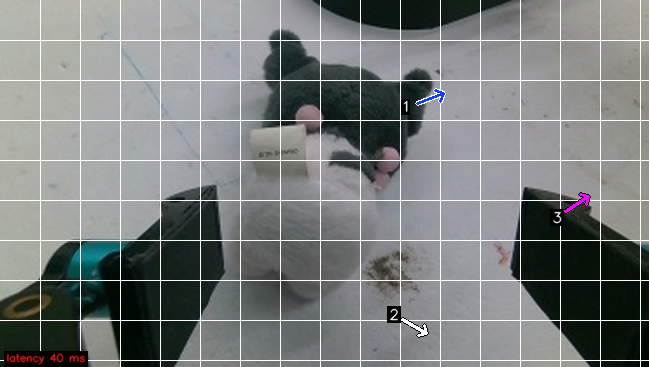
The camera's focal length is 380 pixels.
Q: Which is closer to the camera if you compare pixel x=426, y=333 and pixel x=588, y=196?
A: Pixel x=426, y=333.
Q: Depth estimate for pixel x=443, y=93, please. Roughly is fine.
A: 0.25 metres.
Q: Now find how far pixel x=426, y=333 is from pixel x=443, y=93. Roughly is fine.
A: 0.16 metres.
